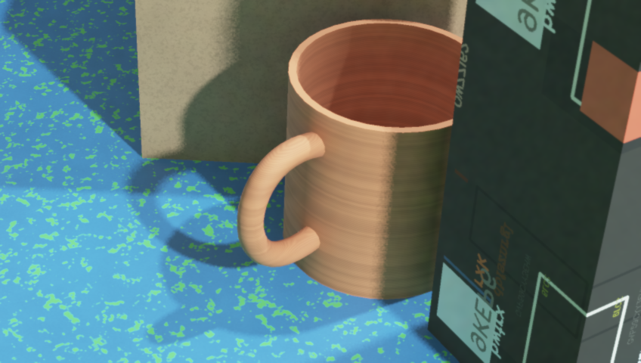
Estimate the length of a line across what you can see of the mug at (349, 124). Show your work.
Physical span ≈ 10.7 cm
Opposite edges: (330, 287), (362, 21)
Span in pixels = √((362 - 330)² + (287 - 21)²) = 268 px
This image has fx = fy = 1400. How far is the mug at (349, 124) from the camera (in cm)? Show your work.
Distance = focal length · physical span / span in pixels = 1400 · 10.7 / 268 = 55.9 cm
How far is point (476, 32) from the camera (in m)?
0.45
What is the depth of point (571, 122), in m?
0.42
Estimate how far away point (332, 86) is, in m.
0.57
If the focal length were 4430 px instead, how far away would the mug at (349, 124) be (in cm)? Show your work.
Distance = focal length · physical span / span in pixels = 4430 · 10.7 / 268 = 176.9 cm
